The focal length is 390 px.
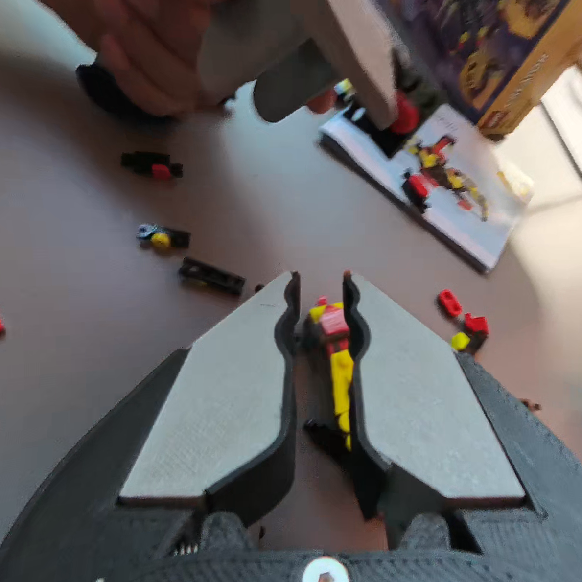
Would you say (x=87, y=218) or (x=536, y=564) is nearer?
(x=536, y=564)

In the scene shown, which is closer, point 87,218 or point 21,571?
point 21,571

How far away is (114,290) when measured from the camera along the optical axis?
0.575ft

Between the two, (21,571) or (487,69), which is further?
(487,69)

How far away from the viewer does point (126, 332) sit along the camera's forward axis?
0.17 m

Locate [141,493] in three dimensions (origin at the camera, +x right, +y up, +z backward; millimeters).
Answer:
(-24, -33, -64)

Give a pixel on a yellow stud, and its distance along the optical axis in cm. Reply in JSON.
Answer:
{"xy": [164, 238], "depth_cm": 18.3}

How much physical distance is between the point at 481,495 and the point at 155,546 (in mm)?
51

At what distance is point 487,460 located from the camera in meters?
0.07

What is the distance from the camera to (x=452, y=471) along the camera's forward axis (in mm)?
64

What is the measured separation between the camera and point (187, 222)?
19.9 centimetres

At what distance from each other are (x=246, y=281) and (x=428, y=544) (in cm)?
14.9

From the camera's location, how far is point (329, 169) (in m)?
0.24

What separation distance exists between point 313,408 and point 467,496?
0.369 feet

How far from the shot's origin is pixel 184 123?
22.7cm

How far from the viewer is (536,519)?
56mm

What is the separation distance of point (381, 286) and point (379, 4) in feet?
0.89

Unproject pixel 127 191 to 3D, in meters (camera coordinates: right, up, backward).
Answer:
(-0.077, 0.047, -0.199)

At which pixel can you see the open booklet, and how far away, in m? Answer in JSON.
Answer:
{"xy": [464, 219], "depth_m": 0.242}

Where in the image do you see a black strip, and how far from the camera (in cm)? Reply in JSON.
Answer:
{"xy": [211, 276], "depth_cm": 18.4}
